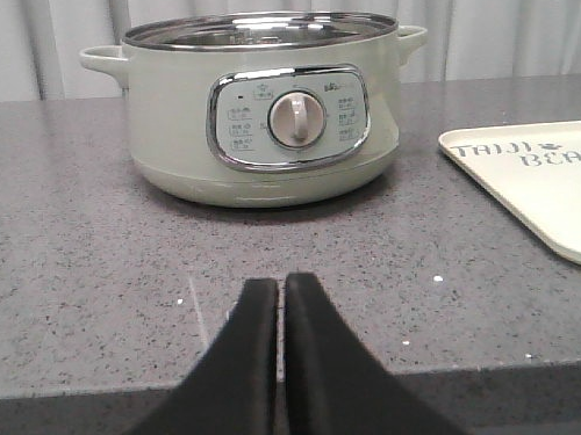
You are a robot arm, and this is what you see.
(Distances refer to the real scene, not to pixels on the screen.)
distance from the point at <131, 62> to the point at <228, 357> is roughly 39 centimetres
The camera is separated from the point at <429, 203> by 46 centimetres.
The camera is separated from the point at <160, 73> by 41 centimetres.
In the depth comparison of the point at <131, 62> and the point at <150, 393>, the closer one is the point at <150, 393>.
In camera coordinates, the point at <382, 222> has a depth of 44 centimetres.
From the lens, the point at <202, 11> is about 83 centimetres away.
